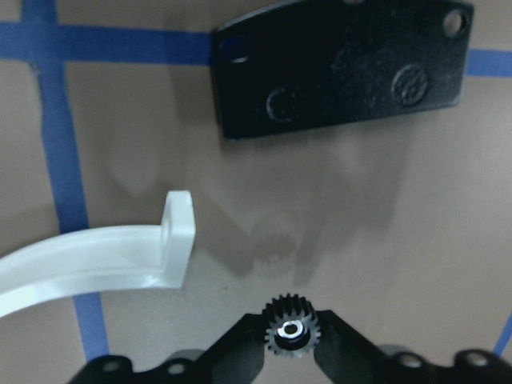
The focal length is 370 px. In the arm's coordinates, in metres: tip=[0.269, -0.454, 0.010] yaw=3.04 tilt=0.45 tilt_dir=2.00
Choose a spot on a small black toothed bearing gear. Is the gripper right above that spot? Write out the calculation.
Small black toothed bearing gear: at (292, 333)
Where the gripper would land: (275, 298)
Error right in the image ≈ -0.002 m
Error up in the image ≈ 0.012 m, after correcting for the viewing angle (in raw pixels, the point is below the landing spot)
Image right, in the arm's axes = (cos(yaw), sin(yaw)) = (cos(3.04), sin(3.04)) = (-0.995, 0.101)
Image up, in the arm's axes = (-sin(yaw), cos(yaw)) = (-0.101, -0.995)
Move = error right * image right + error up * image up = -0.002 * (-0.995, 0.101) + 0.012 * (-0.101, -0.995) = (0.001, -0.012) m
New position = tip + move = (0.269, -0.454) + (0.001, -0.012) = (0.270, -0.466) m
Length of the move = sqrt(0.001^2 + (-0.012)^2) = 0.012 m
Lined up (within 0.02 m)? 0.012 < 0.02, so yes
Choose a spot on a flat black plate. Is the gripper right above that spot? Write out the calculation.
Flat black plate: at (340, 67)
Where the gripper would land: (275, 298)
Error right in the image ≈ 0.016 m
Error up in the image ≈ 0.105 m
Image right, in the arm's axes = (cos(yaw), sin(yaw)) = (cos(3.04), sin(3.04)) = (-0.995, 0.101)
Image up, in the arm's axes = (-sin(yaw), cos(yaw)) = (-0.101, -0.995)
Move = error right * image right + error up * image up = 0.016 * (-0.995, 0.101) + 0.105 * (-0.101, -0.995) = (-0.027, -0.103) m
New position = tip + move = (0.269, -0.454) + (-0.027, -0.103) = (0.242, -0.557) m
Length of the move = sqrt((-0.027)^2 + (-0.103)^2) = 0.106 m
Lined up (within 0.02 m)? 0.106 >= 0.02, so no
